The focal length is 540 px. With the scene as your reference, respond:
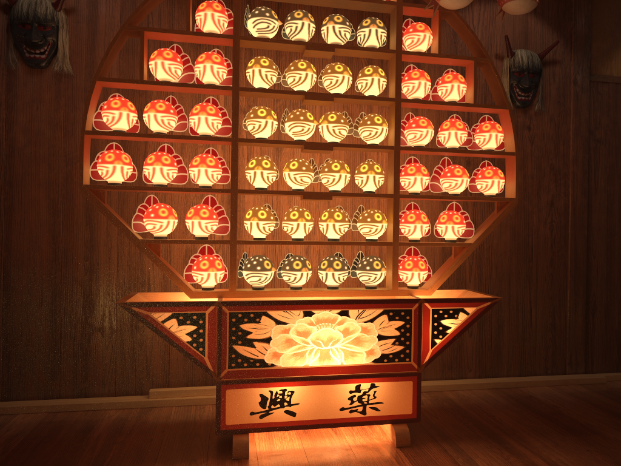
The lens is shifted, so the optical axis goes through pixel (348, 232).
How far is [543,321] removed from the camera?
10.9ft

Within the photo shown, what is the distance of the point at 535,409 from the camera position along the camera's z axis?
2782 mm

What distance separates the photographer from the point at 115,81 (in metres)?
2.20

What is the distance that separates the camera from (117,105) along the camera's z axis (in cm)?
219

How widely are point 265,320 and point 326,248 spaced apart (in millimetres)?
889

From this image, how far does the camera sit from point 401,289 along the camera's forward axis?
2.50 metres

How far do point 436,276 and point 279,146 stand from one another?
95cm

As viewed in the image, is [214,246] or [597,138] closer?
[214,246]

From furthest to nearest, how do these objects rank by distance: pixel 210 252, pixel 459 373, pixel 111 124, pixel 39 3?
pixel 459 373 > pixel 39 3 > pixel 210 252 > pixel 111 124

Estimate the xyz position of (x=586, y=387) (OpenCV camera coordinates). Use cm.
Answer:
(143, 92, 320)

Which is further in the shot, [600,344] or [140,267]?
[600,344]

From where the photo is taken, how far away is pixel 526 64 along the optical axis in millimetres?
3177

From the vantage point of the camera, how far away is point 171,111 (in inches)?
89.1

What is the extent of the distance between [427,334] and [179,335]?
1049mm

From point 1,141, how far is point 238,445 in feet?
6.27

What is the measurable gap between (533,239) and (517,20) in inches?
52.8

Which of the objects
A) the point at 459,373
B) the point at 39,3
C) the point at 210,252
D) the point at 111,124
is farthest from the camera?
the point at 459,373

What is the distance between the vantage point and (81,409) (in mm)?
2654

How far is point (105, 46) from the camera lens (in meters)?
2.77

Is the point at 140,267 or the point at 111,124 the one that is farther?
the point at 140,267

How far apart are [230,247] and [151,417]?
97 centimetres

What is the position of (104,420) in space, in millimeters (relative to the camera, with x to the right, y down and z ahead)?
(-1154, 885, 2535)

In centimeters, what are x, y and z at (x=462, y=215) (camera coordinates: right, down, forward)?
(56, -9, 263)
